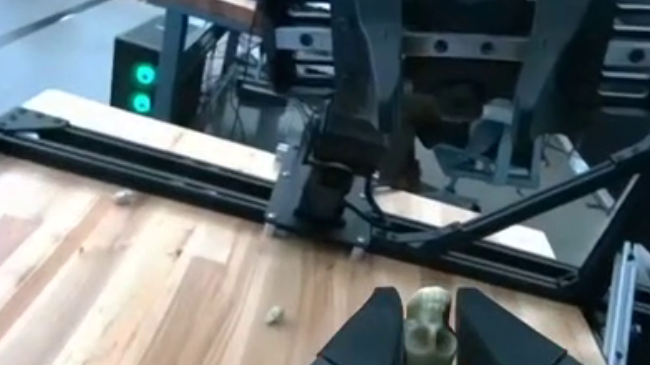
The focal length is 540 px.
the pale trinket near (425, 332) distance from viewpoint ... 4.3 in
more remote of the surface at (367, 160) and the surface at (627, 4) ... the surface at (367, 160)
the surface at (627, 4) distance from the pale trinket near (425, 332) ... 7.1 in
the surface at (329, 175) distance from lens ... 25.0 in
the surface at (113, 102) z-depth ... 86.3 in
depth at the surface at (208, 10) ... 63.0 in
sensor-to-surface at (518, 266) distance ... 27.3 in
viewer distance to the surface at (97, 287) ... 19.7 in
